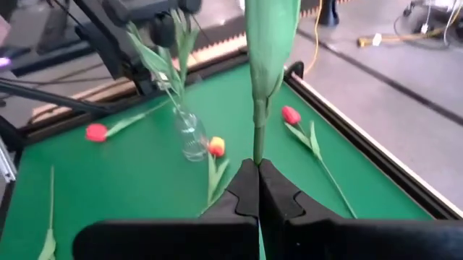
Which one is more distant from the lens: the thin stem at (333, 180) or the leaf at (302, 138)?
the leaf
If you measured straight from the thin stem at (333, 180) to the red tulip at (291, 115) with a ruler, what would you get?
About 17.7 centimetres, straight-line.
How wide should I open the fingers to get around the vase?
About 5.0 centimetres.
